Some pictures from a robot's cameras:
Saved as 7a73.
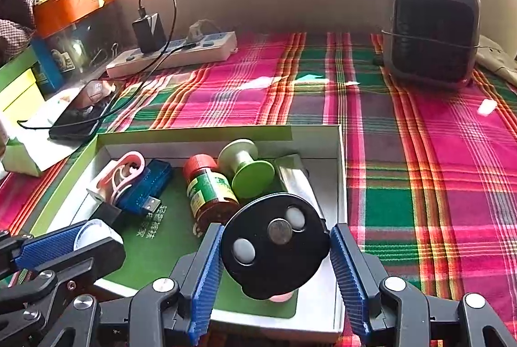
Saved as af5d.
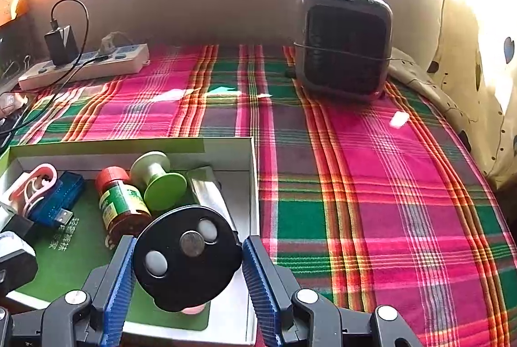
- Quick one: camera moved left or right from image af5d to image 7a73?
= left
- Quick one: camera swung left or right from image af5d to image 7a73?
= left
